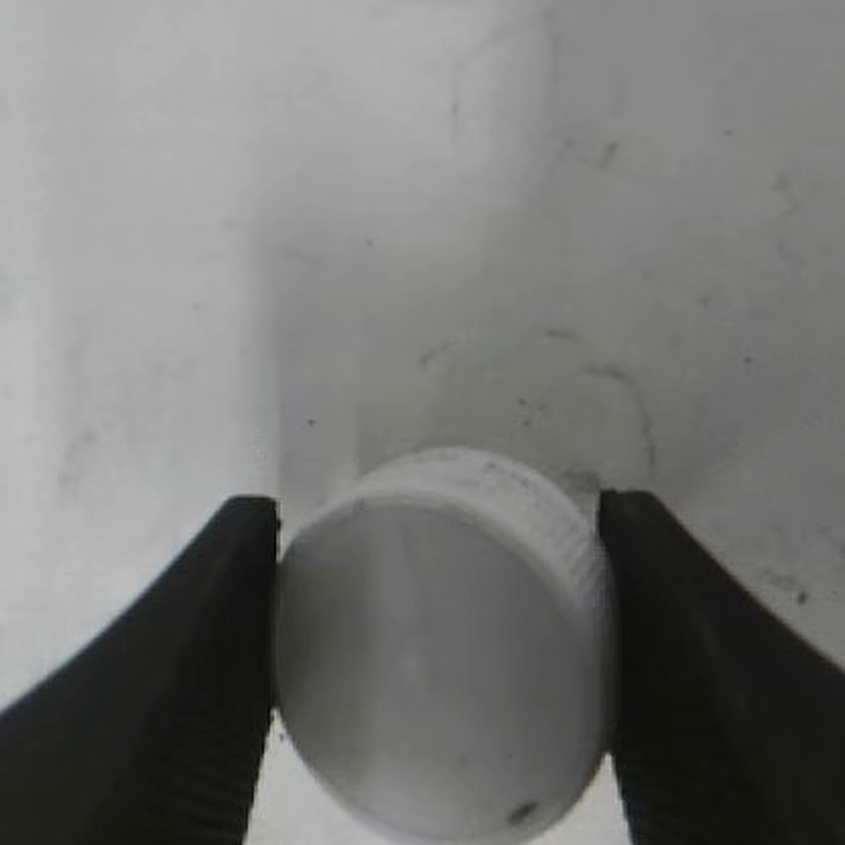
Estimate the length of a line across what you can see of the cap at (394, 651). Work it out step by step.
True size ≈ 3.6 cm
Edges: (275, 651), (612, 651)
Size in the image = 612 - 275 = 337 px
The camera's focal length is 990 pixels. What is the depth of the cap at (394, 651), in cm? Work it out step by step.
Depth = focal length × true size / size in the image = 990 × 3.6 / 337 = 10.6 cm
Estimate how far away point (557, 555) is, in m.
0.101
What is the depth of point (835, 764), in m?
0.068
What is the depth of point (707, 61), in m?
0.116
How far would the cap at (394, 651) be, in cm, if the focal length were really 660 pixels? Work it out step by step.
Depth = focal length × true size / size in the image = 660 × 3.6 / 337 = 7.1 cm
